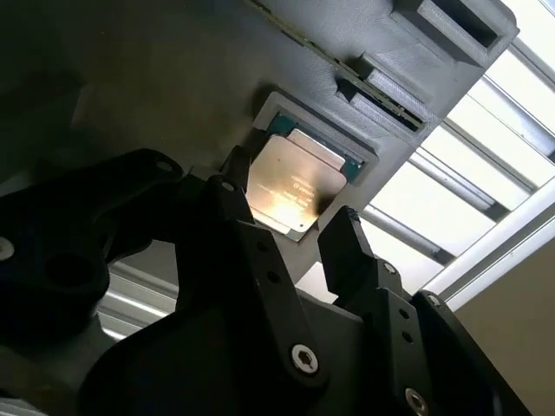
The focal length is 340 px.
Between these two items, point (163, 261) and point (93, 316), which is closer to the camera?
point (93, 316)

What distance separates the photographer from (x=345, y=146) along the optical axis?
15.4cm

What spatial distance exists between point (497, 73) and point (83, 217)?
0.572 feet

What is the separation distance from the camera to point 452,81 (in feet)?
0.486

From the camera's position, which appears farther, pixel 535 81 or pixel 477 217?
pixel 477 217

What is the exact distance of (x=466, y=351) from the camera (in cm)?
9.1

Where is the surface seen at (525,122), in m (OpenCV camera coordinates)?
(0.122, -0.042, 0.167)

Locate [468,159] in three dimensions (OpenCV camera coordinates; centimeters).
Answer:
(10.0, -2.5, 17.7)

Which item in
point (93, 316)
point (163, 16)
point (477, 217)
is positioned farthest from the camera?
point (477, 217)

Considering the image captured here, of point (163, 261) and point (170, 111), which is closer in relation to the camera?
point (170, 111)

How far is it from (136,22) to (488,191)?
19.2cm

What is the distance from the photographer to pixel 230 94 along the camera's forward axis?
151 mm

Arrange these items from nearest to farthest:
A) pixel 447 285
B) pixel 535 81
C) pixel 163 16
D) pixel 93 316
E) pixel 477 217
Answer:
1. pixel 93 316
2. pixel 163 16
3. pixel 535 81
4. pixel 477 217
5. pixel 447 285

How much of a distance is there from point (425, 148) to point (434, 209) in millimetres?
39

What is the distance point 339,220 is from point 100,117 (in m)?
0.118

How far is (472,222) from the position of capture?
0.198 metres

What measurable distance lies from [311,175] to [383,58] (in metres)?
0.058

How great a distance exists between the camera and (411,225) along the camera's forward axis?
0.651 ft

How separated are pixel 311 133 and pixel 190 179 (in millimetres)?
61

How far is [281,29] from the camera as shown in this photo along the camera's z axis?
13.8 cm

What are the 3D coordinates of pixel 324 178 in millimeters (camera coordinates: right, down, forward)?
(22, -13, 157)

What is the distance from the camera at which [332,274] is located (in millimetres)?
134

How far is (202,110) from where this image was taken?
0.155m
